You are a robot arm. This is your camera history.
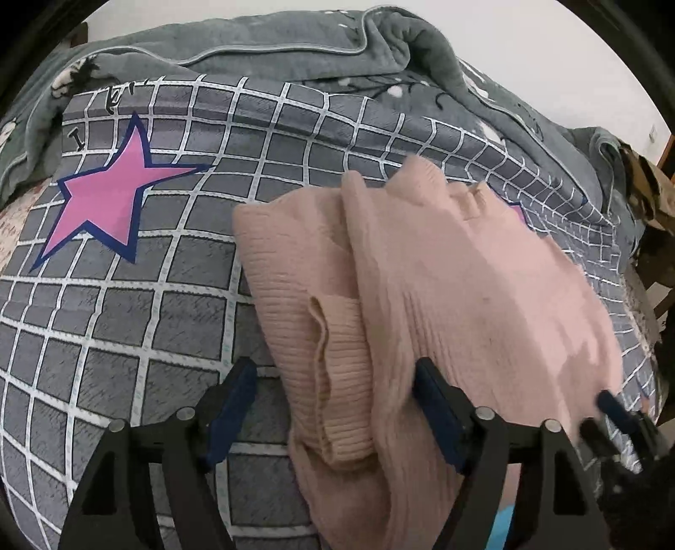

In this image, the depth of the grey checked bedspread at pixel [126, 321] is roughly 10 cm.
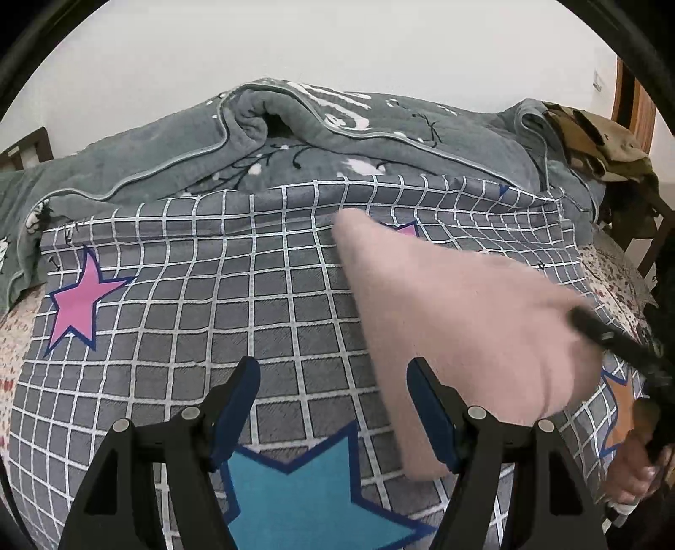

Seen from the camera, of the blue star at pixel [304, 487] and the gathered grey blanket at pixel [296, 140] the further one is the gathered grey blanket.
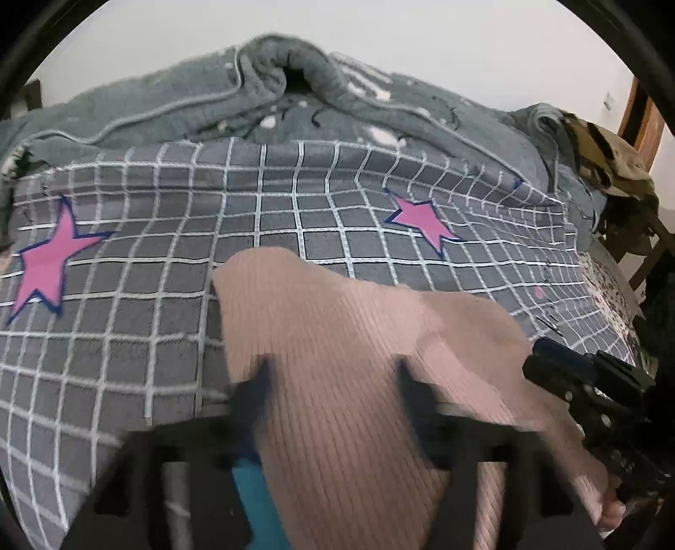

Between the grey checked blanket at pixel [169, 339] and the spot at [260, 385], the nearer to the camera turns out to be the spot at [260, 385].
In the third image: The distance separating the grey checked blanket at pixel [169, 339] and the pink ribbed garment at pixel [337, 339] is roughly 12 cm.
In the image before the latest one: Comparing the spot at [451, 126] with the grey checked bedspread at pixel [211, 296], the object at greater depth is the spot at [451, 126].
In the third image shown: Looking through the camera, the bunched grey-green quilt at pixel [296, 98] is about 28 cm away.
